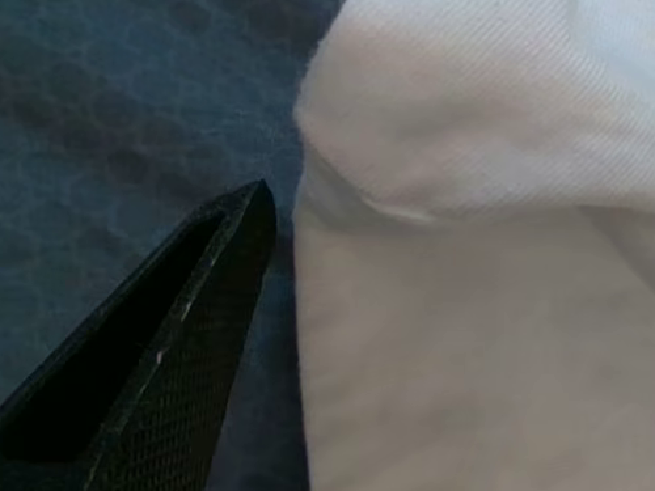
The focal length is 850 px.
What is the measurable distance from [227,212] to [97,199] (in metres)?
0.037

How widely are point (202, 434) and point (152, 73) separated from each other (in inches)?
2.67

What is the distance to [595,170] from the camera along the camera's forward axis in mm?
99

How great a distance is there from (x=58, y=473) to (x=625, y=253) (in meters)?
0.086

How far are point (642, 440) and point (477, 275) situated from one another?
3.7cm

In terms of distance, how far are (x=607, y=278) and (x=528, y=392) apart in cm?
2.2

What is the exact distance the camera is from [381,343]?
0.432 ft

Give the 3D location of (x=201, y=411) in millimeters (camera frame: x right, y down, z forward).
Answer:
(-13, 19, 100)

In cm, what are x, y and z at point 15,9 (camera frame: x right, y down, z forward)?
(-4.7, -3.7, 14.7)

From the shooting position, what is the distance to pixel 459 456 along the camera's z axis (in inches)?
4.99

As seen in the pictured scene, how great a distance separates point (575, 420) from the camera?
127mm

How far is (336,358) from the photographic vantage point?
0.133 metres

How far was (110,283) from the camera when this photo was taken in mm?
140

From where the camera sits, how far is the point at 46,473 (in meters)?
0.077

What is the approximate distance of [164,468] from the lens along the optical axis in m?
0.090

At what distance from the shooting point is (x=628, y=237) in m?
0.127

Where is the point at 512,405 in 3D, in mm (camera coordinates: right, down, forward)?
(28, 25, 128)

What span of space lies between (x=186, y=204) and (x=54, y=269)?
2.1 cm
